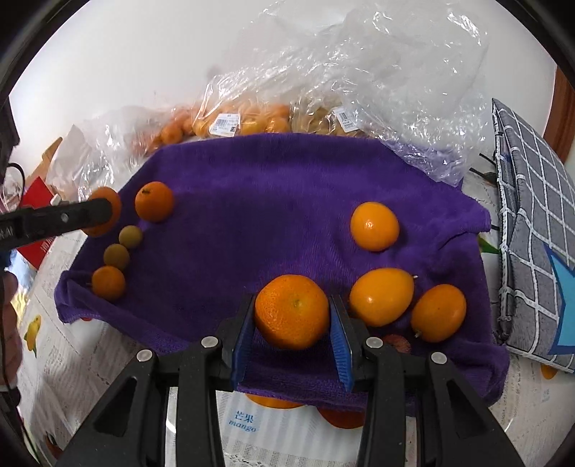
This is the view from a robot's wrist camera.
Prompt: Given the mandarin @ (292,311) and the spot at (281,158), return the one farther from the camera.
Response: The spot at (281,158).

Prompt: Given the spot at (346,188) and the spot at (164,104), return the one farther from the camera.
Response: The spot at (164,104).

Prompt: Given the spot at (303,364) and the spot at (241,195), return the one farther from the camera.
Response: The spot at (241,195).

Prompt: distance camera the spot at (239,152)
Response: 222 mm.

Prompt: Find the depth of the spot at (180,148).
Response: 231 mm.

